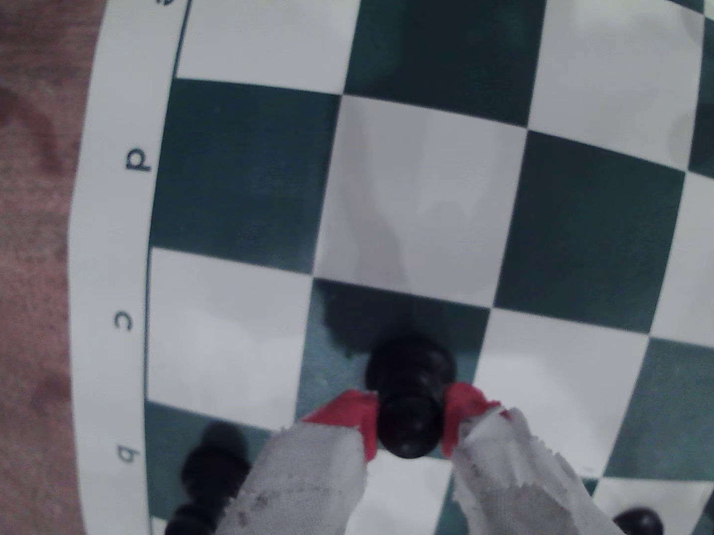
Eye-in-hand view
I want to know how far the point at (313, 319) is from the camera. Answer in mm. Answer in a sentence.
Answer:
Seen from the camera, the point at (313, 319) lies at a depth of 127 mm.
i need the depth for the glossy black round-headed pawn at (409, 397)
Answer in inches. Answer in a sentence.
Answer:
The distance between the lens and the glossy black round-headed pawn at (409, 397) is 4.3 in.
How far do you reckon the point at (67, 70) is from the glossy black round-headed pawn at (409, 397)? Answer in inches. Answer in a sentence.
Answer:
The segment joining the point at (67, 70) and the glossy black round-headed pawn at (409, 397) has a length of 4.2 in.
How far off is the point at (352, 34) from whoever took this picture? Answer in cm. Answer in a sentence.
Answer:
Relative to the camera, the point at (352, 34) sits at a depth of 11.4 cm.
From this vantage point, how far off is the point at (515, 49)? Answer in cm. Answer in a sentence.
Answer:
The camera sees the point at (515, 49) at a depth of 11.1 cm.
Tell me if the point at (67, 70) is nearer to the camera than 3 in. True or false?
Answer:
False.
